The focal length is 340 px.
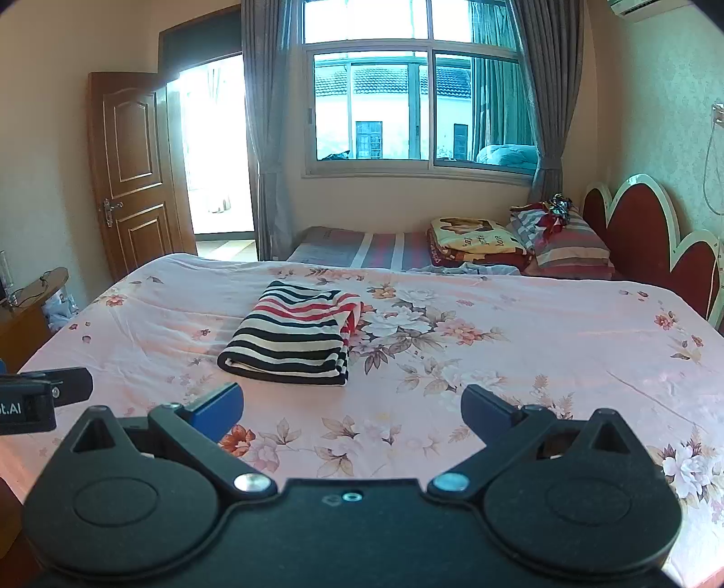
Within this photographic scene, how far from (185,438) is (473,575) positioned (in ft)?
0.23

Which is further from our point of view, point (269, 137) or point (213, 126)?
point (213, 126)

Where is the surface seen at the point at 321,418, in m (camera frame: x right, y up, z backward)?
(-0.050, -0.155, -0.459)

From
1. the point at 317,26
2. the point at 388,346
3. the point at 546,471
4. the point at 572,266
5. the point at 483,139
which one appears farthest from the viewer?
the point at 483,139

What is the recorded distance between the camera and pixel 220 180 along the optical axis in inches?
142.47

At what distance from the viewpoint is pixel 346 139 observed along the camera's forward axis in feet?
7.25

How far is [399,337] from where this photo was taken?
63.5 cm

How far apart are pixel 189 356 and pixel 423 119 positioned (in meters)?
2.12

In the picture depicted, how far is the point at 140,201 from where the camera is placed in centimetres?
201.8

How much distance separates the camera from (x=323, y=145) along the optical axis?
2220 mm

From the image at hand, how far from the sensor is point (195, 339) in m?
0.63

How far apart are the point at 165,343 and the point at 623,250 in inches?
83.10

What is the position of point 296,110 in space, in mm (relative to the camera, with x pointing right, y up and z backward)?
(-412, 1351, -1989)

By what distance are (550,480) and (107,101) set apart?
2.63 meters

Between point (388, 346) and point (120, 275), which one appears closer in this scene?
point (388, 346)

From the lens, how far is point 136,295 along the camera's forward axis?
75.6cm

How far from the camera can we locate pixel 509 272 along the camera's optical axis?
1.33 meters
